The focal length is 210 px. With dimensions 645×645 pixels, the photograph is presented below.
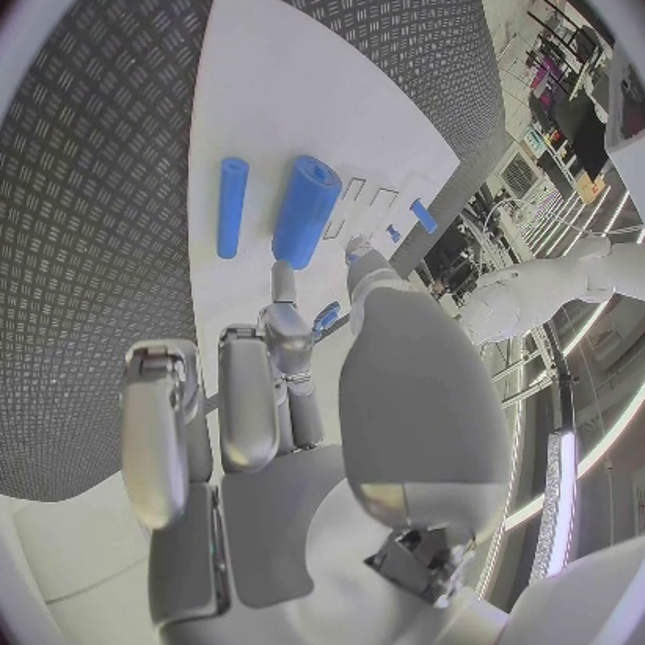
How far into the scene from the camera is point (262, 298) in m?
0.221

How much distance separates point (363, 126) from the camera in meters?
0.127

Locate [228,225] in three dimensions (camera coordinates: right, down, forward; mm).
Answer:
(-52, -43, 106)

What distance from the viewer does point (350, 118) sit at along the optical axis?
0.384 ft

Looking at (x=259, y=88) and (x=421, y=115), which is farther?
(x=421, y=115)

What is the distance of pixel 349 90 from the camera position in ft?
0.327

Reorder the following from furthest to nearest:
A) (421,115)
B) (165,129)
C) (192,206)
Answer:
1. (421,115)
2. (192,206)
3. (165,129)

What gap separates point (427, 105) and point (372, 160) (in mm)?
77

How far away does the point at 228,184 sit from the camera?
0.090m

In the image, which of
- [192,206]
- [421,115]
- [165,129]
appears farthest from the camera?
[421,115]

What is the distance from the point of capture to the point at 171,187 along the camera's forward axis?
0.086 m

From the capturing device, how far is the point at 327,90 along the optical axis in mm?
94

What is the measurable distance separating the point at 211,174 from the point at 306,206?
58 mm

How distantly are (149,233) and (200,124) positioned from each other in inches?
2.20

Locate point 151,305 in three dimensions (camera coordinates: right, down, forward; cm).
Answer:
(-12.4, -1.0, 12.6)

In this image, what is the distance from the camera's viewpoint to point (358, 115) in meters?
0.118

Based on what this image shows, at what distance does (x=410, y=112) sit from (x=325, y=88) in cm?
9.6

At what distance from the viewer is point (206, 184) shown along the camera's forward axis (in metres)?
0.096

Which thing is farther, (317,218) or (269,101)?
(317,218)

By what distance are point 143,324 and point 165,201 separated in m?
0.086

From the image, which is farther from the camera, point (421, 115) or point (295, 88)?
point (421, 115)

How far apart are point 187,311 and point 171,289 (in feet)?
0.099

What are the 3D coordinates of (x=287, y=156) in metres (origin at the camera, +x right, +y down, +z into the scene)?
(-0.022, -0.082, 0.114)
